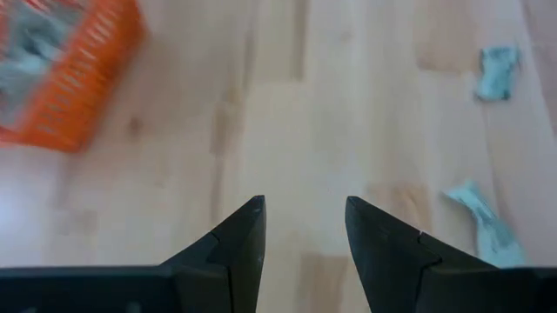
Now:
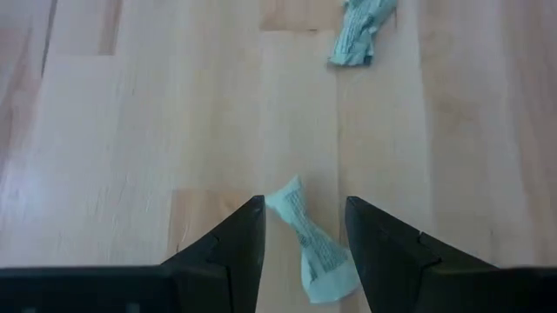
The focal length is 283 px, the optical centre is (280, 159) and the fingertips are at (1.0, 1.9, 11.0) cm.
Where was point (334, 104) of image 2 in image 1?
[483, 127]
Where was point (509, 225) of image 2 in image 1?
out of view
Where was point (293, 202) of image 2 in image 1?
[476, 193]
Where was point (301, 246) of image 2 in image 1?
[484, 226]
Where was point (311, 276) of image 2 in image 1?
[492, 250]
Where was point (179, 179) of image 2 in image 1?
[366, 177]
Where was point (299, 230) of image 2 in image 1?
[486, 214]
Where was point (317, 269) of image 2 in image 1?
[496, 245]
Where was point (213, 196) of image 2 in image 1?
[397, 191]
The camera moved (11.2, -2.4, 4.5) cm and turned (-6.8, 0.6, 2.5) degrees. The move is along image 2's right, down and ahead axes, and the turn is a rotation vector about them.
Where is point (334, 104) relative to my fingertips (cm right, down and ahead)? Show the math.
Match in image 1: (483, 127)
Lens distortion: small
Without the rotation = (483, 127) rotated by (6.8, -0.6, -2.5) degrees = (481, 84)
Disparity in x = 481 − 334 = 147 px
Pixels from centre = 481 − 280 = 201 px
Depth = (focal length × move right − pixels from centre × move ahead) ÷ disparity = (283 × 11.2 − 201 × 4.5) ÷ 147 = (3169.6 − 904.5) ÷ 147 = 2265.1 ÷ 147 = 15.4 cm
Right of the camera = (x − centre x) × depth ÷ focal length = (334 − 280) × 15.4 ÷ 283 = 2.9 cm
Down from the camera = (y − centre y) × depth ÷ focal length = (104 − 159) × 15.4 ÷ 283 = -3.0 cm
From the fingertips = (right, down, depth) − fingertips = (2.9, -3.0, 15.4) − (1.0, 1.9, 11.0) = (1.9, -4.9, 4.4) cm
Between the fingers? no
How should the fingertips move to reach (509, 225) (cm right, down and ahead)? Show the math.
Match in image 1: out of view, so can't triangulate
Estimated depth ≈ 13.2 cm
Right of the camera = (x − centre x) × depth ÷ focal length = (509 − 280) × 13.2 ÷ 283 = 10.7 cm
Down from the camera = (y − centre y) × depth ÷ focal length = (225 − 159) × 13.2 ÷ 283 = 3.1 cm
From the fingertips = (right, down, depth) − fingertips = (10.7, 3.1, 13.2) − (1.0, 1.9, 11.0) = (9.7, 1.2, 2.2) cm
Between the fingers? no
